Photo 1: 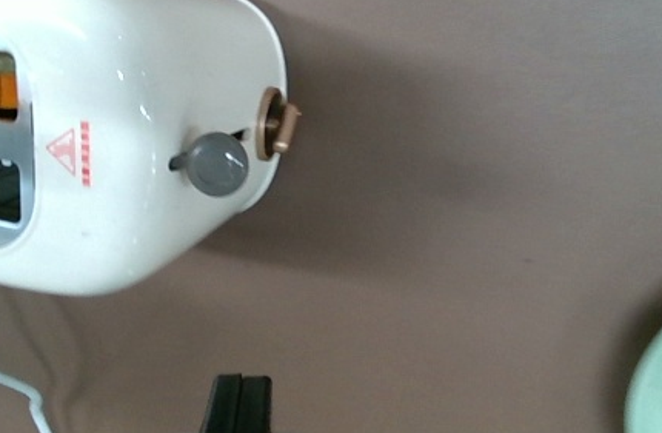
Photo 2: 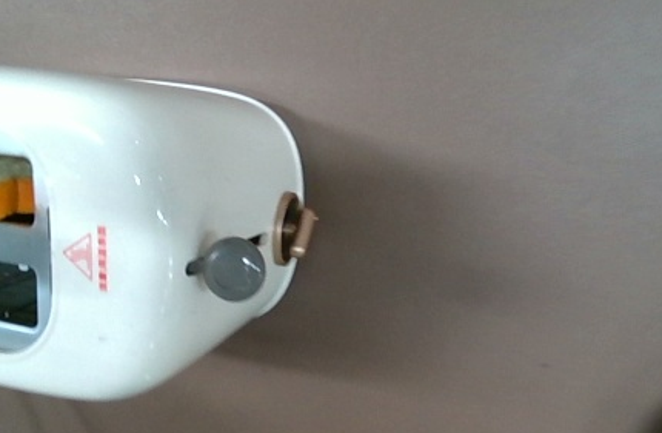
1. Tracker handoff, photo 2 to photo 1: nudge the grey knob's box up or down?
Up.
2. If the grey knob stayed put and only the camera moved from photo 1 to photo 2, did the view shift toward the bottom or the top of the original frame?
The top.
